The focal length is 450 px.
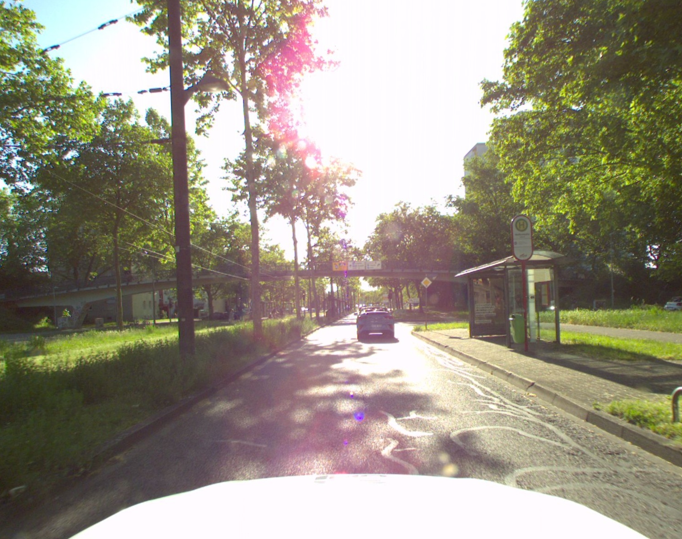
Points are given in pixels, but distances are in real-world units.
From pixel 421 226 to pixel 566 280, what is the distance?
19.2 meters

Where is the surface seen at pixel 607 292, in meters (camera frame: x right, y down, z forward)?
(29.62, 2.52, 49.13)

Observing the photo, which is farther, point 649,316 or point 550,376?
point 649,316

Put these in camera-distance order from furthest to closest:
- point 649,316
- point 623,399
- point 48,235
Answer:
point 48,235, point 649,316, point 623,399

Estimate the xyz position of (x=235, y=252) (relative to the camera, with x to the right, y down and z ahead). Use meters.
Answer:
(-14.94, -2.34, 64.06)

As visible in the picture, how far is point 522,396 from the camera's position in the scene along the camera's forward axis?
714cm

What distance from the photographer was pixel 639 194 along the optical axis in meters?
29.8

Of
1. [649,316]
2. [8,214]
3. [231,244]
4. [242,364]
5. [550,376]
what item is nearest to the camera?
[550,376]

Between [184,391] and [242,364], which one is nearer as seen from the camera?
[184,391]

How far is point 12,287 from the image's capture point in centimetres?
5479

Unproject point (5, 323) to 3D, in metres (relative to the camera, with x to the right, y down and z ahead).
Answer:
(-33.95, 5.47, 45.27)

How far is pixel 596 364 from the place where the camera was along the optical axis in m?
8.67

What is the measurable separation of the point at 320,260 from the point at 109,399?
5292 centimetres

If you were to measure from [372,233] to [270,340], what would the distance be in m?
53.3

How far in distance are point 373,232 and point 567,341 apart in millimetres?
57249

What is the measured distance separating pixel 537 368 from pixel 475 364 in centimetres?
221

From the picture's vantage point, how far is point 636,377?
23.4 ft

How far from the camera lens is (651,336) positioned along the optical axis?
13.0 meters

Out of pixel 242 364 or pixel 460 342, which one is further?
pixel 460 342

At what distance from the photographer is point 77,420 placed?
13.4 ft

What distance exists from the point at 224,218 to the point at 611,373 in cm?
7061

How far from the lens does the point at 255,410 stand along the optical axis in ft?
21.2

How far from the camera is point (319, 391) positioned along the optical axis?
7873 mm
